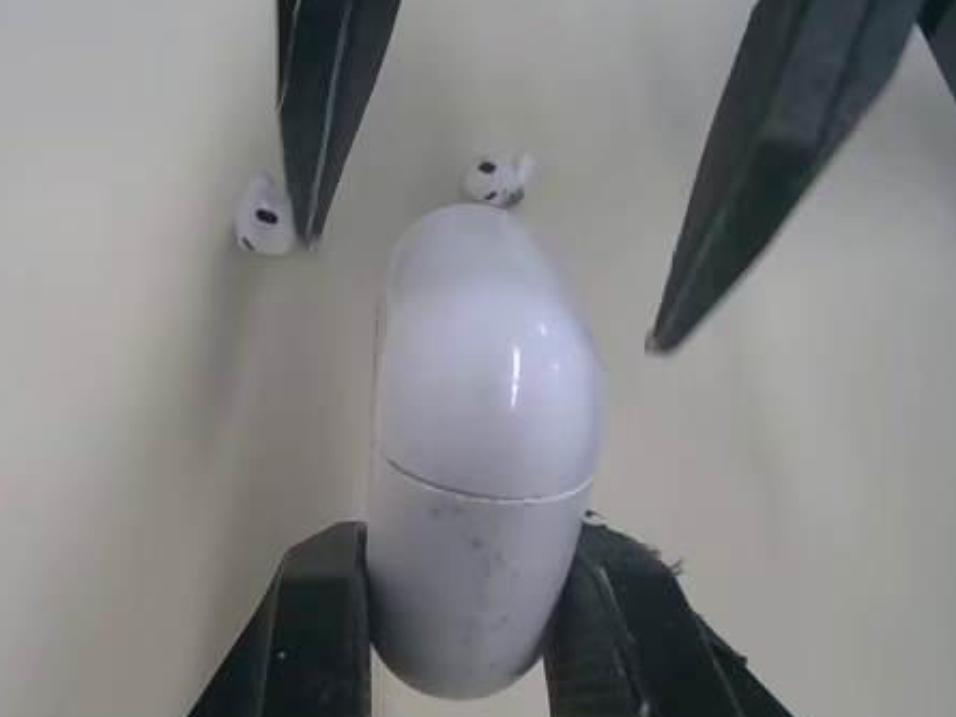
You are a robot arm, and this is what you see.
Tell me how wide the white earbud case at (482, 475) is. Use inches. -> Roughly 0.8 inches
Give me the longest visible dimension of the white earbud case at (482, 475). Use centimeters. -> Roughly 4.8 centimeters
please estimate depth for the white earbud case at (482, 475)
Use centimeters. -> Roughly 6.9 centimeters
